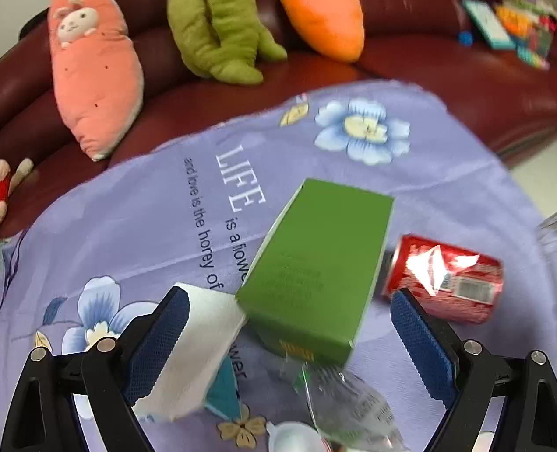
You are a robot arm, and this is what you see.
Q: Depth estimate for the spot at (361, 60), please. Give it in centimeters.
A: Roughly 63.4 centimeters from the viewpoint.
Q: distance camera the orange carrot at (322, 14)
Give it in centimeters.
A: That's 54.4 centimeters.
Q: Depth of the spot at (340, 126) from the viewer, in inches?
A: The camera is 13.4 inches from the spot at (340, 126).
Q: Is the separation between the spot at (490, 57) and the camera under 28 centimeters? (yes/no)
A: No.
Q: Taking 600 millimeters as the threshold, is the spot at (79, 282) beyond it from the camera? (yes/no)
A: No.
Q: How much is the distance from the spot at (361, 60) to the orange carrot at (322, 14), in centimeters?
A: About 17.6 centimeters apart.
